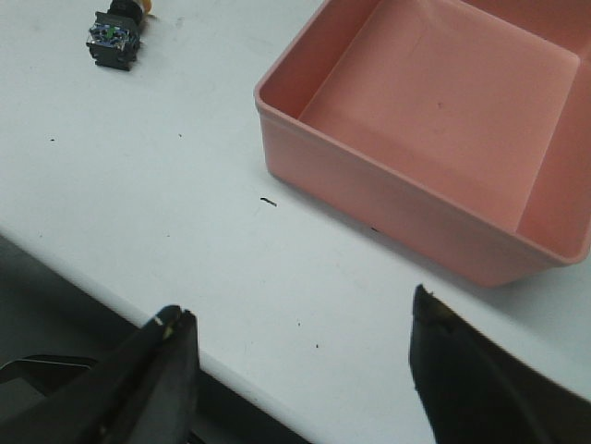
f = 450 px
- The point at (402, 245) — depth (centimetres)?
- 38.1 cm
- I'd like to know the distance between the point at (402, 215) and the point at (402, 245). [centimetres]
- 5.4 cm
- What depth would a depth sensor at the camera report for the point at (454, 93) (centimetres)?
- 45.2 cm
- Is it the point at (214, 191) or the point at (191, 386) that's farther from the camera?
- the point at (214, 191)
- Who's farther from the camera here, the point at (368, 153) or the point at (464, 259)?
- the point at (368, 153)
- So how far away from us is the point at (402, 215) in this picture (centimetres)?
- 33.5 cm
